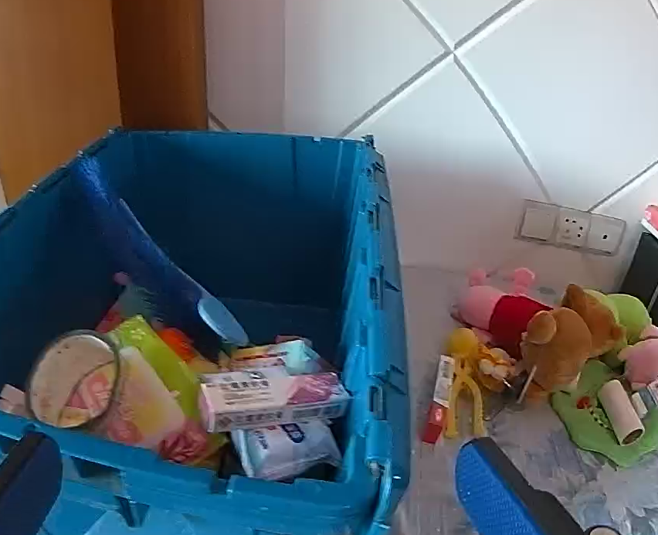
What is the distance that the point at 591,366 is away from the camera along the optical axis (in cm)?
74.7

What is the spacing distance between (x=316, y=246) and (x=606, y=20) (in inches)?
27.81

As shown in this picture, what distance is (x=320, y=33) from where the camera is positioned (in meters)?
0.767

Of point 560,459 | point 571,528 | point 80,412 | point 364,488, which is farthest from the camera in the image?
point 560,459

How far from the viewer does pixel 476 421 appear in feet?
2.032

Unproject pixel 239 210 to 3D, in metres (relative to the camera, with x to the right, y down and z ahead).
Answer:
(-0.141, -0.092, 0.747)

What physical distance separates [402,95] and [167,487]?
30.36 inches

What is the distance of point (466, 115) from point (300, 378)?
0.655m

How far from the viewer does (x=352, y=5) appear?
73.8cm

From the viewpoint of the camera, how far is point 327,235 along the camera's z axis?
763mm

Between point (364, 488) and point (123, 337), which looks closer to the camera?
point (364, 488)

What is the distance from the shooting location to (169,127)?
755 millimetres

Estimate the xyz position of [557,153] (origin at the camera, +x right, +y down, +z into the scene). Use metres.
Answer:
(0.454, -0.225, 0.838)

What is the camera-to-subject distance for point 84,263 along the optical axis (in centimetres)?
57.4

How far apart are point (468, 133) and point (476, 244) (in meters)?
0.234

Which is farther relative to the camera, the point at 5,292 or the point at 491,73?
the point at 491,73

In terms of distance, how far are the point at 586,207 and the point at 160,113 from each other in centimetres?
84.3

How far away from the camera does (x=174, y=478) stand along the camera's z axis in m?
0.206

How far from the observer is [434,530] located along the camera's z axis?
0.492 m

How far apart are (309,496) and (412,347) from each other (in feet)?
1.938

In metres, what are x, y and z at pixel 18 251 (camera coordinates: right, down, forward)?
(-0.336, -0.023, 0.439)

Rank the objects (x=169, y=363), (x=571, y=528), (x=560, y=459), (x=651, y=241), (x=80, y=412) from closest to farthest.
1. (x=571, y=528)
2. (x=80, y=412)
3. (x=169, y=363)
4. (x=560, y=459)
5. (x=651, y=241)

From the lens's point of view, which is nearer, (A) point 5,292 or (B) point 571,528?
(B) point 571,528
